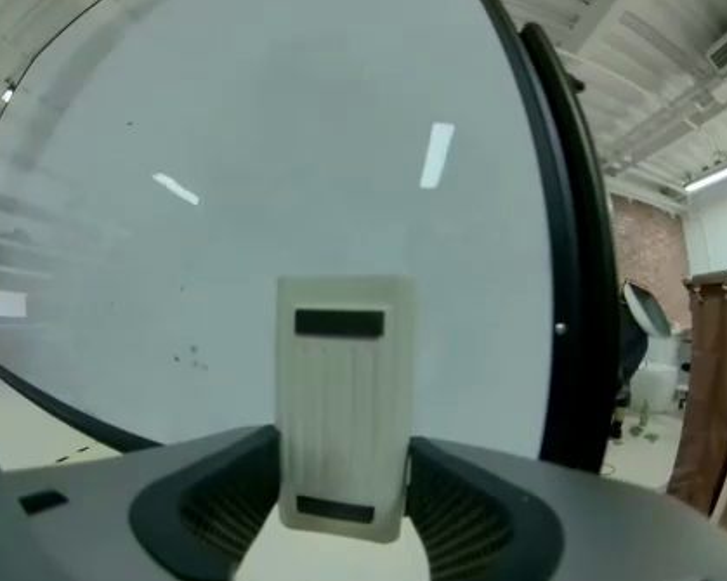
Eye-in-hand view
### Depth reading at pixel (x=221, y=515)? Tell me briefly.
Roughly 2in.

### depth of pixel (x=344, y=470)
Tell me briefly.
Approximately 4in.

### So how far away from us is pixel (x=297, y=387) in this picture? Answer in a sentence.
That's 4in.

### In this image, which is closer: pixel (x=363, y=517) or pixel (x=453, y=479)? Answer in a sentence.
Pixel (x=453, y=479) sits closer.

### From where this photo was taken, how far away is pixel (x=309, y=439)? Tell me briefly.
Estimated at 4in.

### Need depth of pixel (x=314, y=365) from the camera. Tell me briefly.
Depth: 4in.

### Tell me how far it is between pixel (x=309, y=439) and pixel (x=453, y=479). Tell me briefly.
~2in

